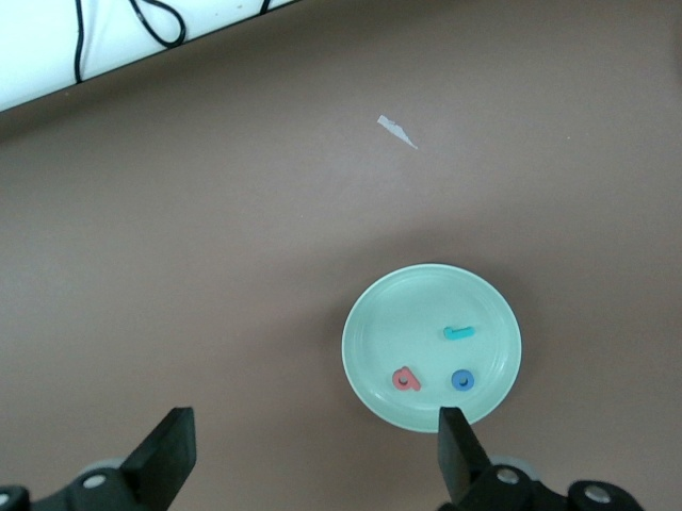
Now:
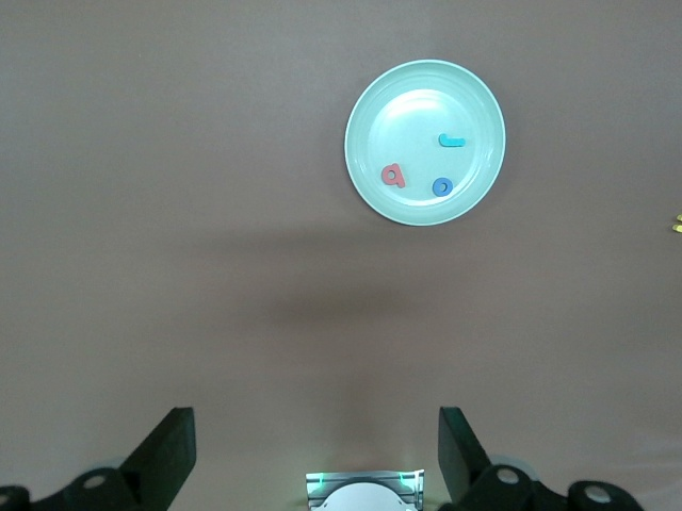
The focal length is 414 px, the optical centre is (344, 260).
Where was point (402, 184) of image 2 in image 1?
[417, 386]
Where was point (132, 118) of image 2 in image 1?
[141, 374]
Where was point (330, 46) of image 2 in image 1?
[309, 269]
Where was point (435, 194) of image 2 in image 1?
[456, 388]
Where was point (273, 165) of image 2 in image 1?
[280, 392]
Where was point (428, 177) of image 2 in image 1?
[444, 372]
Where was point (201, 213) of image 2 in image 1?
[221, 449]
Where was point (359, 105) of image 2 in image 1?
[350, 324]
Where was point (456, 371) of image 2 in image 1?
out of view
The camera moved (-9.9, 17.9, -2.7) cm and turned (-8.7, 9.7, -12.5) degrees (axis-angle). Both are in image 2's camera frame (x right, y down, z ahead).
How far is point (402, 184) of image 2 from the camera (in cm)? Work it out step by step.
In image 1: (417, 386)
Lens distortion: small
Without the rotation = (417, 386) rotated by (8.7, -9.7, 12.5) degrees = (324, 324)
Parallax in y = 324 − 184 = 140 px
Pixels from centre = 324 − 260 = 64 px
Depth = (focal length × move down − pixels from centre × move ahead) / parallax = (414 × 17.9 − 64 × (-2.7)) / 140 = (7410.6 − (-172.8)) / 140 = 7583.4 / 140 = 54.2 cm
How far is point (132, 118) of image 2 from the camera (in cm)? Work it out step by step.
In image 1: (141, 374)
Lens distortion: small
Without the rotation = (141, 374) rotated by (8.7, -9.7, 12.5) degrees = (36, 260)
Parallax in y = 260 − 118 = 142 px
Pixels from centre = 260 − 260 = 0 px
Depth = (focal length × move down − pixels from centre × move ahead) / parallax = (414 × 17.9 − 0 × (-2.7)) / 142 = (7410.6 − 0) / 142 = 7410.6 / 142 = 52.2 cm
